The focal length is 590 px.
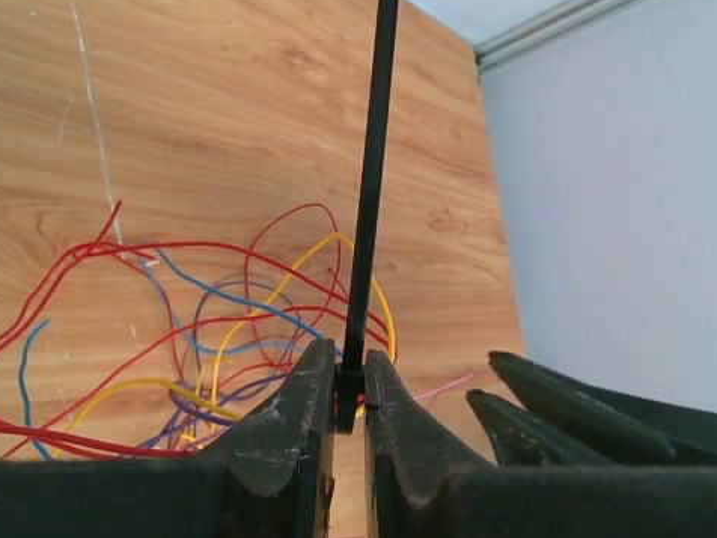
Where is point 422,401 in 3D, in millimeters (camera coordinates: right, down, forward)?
(62, 128, 566)

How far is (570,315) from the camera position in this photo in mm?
793

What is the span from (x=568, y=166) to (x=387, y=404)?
780 mm

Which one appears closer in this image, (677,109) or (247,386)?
(247,386)

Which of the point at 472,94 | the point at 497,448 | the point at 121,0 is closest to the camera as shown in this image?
the point at 497,448

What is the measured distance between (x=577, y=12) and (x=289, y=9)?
457mm

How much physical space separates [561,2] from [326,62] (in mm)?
428

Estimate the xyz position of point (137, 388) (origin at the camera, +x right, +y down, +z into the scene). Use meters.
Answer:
(-0.132, 0.071, 0.348)

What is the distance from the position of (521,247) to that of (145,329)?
60.9 cm

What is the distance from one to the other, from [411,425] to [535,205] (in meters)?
0.790

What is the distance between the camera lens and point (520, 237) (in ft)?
2.775

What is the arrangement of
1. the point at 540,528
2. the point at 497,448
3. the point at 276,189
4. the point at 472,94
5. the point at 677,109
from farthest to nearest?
1. the point at 472,94
2. the point at 677,109
3. the point at 276,189
4. the point at 497,448
5. the point at 540,528

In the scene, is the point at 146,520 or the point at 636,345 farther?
the point at 636,345

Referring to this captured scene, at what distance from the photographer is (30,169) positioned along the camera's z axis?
1.074ft

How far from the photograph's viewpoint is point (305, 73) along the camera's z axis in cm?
53.5

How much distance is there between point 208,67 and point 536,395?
1.125ft

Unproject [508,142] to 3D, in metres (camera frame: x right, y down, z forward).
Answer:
(0.219, -0.185, 0.869)

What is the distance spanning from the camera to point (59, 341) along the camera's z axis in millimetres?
319

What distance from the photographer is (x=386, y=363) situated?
12.9cm

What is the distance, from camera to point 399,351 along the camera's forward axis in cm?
55.5

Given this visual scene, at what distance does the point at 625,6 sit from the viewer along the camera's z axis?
2.546 feet

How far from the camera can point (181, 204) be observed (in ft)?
1.318

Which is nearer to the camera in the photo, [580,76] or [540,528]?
[540,528]
